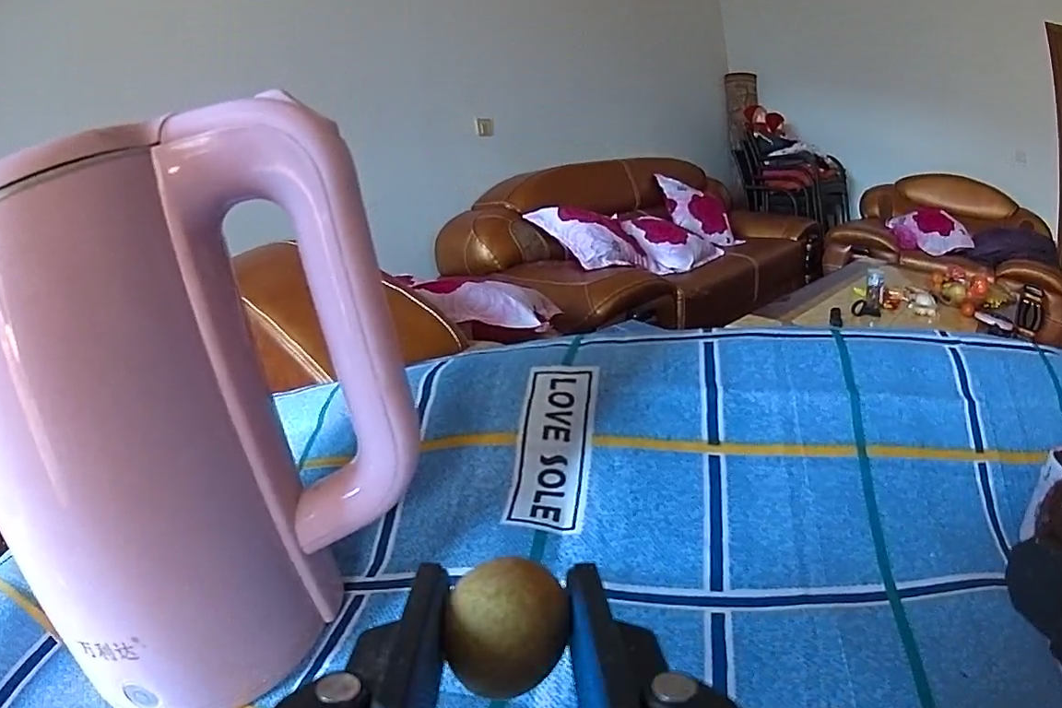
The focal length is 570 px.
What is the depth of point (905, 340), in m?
0.264
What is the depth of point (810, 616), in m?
0.190
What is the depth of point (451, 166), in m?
2.341
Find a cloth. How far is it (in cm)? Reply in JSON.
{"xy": [799, 537], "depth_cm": 22.1}
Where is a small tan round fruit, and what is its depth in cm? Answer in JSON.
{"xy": [506, 627], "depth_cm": 10.0}
